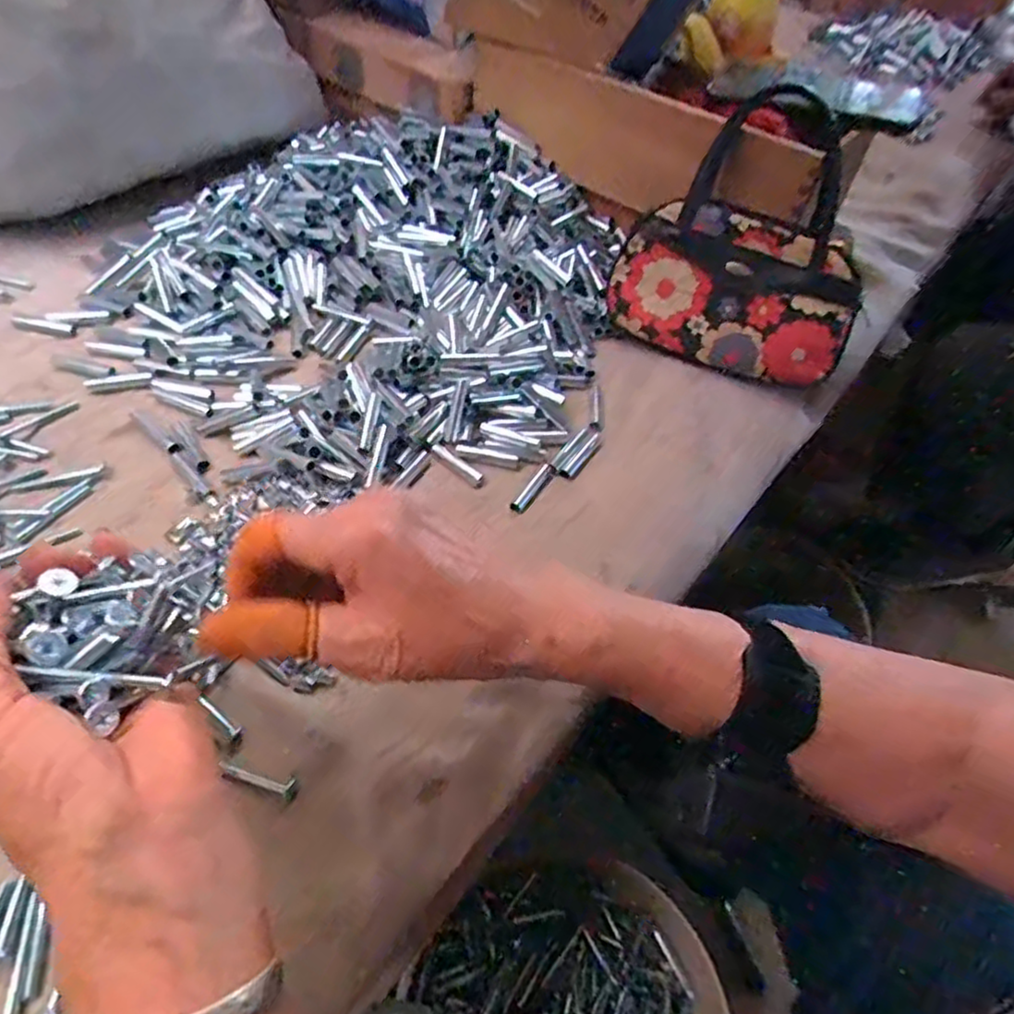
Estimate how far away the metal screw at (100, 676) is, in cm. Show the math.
Edge pixels: (15, 671), (168, 683)
Real size ≈ 5.7 cm
Apparent size = √((168 - 15)² + (683 - 671)²) = 153 px
Focal length ≈ 680 px
Distance from the camera = focal length · real size / apparent size = 680 · 5.7 / 153 = 25.3 cm
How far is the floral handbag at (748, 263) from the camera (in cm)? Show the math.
Edge pixels: (781, 82), (781, 388)
Real size ≈ 24.3 cm
Apparent size = 388 - 82 = 306 px
Distance from the camera = focal length · real size / apparent size = 680 · 24.3 / 306 = 54.0 cm
